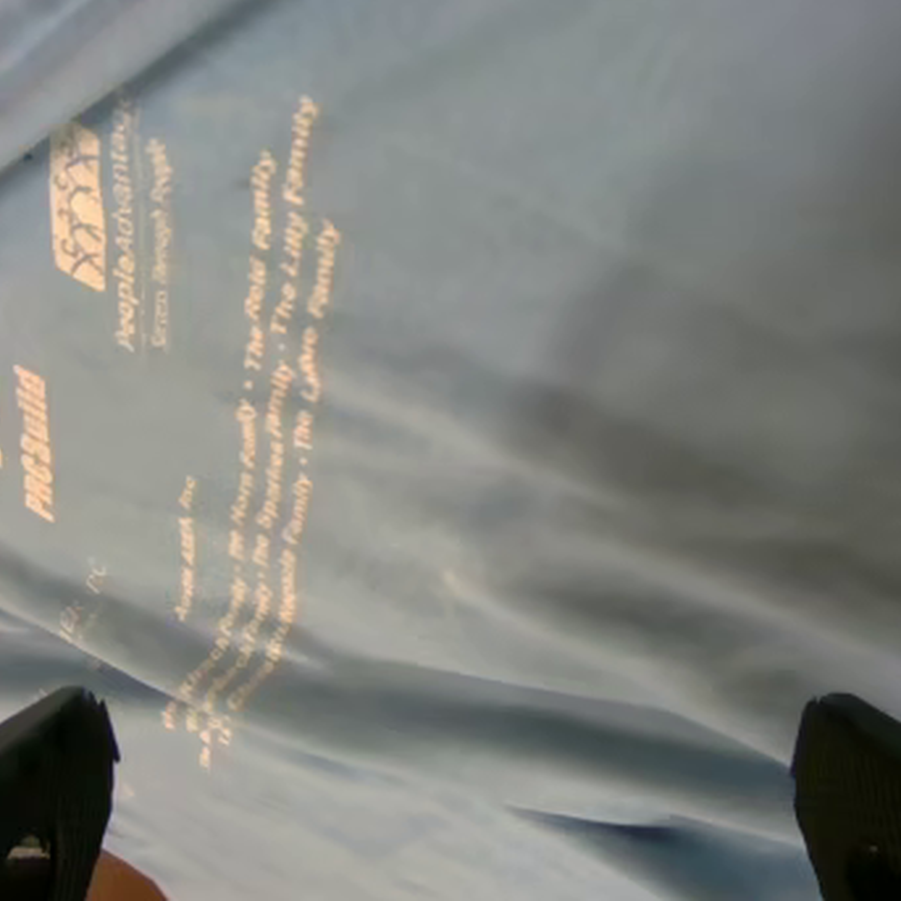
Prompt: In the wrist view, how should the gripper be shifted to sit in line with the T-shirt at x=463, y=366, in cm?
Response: right: 0.2 centimeters, up: 1.0 centimeters

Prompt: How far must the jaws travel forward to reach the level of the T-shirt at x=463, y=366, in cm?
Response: 9.0 centimeters

